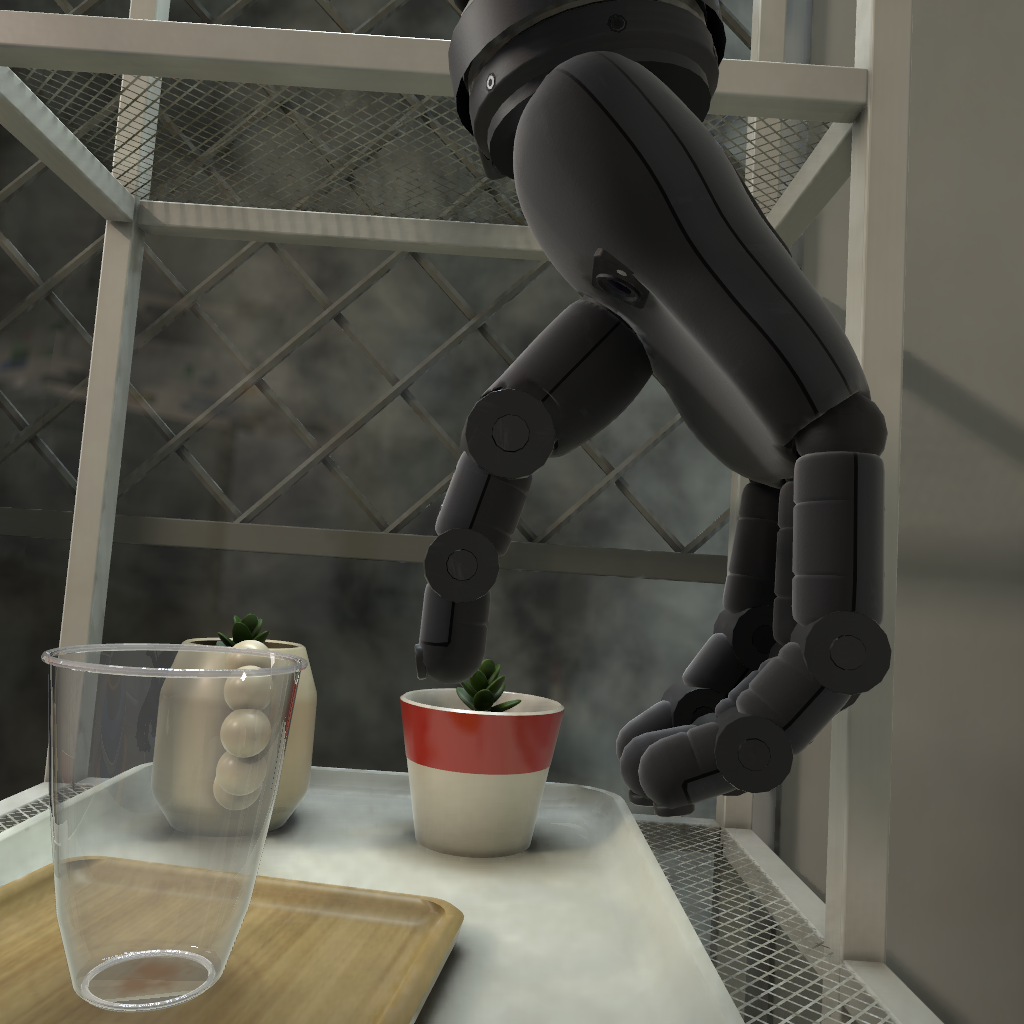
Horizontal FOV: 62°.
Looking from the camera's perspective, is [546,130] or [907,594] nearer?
[546,130]

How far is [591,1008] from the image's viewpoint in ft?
1.074

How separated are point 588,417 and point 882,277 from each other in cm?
28.4

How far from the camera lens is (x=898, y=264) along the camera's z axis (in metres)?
0.426

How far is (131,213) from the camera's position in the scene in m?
0.646

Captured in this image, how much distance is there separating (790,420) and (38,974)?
1.072 ft

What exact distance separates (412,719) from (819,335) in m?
0.393

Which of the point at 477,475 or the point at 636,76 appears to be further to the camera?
the point at 477,475

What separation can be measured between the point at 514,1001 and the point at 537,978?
23mm

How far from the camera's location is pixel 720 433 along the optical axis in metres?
0.212

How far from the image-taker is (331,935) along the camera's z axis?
1.184ft

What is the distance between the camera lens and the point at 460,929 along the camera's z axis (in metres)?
0.393

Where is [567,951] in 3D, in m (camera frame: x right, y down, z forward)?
(0.025, 0.195, 0.377)

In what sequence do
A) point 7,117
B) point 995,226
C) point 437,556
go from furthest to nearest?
point 995,226, point 7,117, point 437,556

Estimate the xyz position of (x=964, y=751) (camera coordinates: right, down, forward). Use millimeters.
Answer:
(347, 184, 652)

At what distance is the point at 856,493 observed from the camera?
0.559 feet

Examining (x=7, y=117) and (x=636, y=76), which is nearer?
(x=636, y=76)

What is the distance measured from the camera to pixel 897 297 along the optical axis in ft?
1.393

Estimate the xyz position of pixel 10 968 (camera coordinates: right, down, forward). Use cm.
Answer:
(-18.5, 16.9, 31.4)

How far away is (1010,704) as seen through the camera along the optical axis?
65.5 centimetres

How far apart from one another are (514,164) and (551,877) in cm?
39.5

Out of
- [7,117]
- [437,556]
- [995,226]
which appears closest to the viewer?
[437,556]

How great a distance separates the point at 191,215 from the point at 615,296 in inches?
21.81
